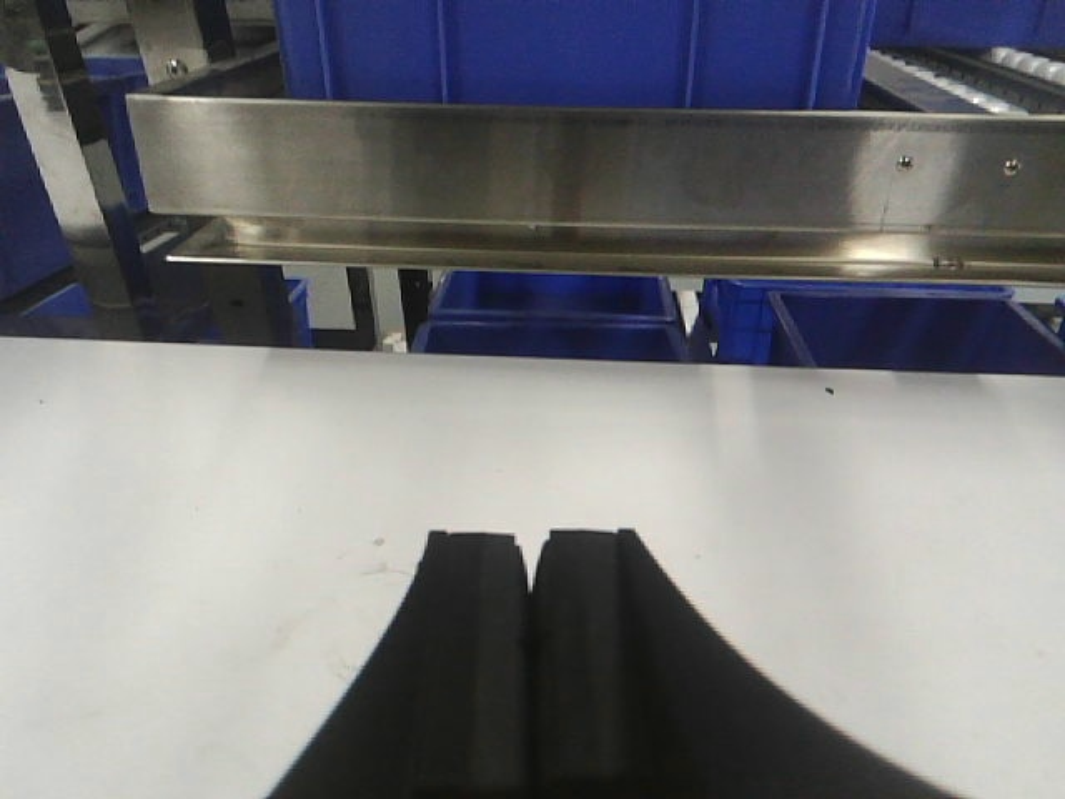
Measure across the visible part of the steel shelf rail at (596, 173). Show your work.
Actual size ≈ 9.5 cm
Endpoints: (594, 270), (598, 111)
Size in the image = √((598 − 594)² + (270 − 111)²) = 159 px
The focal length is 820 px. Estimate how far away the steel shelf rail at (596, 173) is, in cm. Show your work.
Depth = focal length × actual size ÷ size in the image = 820 × 9.5 ÷ 159 = 49.0 cm
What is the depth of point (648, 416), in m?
0.51
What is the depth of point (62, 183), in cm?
61.1
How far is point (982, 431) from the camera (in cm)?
50.3
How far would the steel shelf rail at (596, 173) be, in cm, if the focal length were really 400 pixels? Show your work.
Depth = focal length × actual size ÷ size in the image = 400 × 9.5 ÷ 159 = 23.9 cm
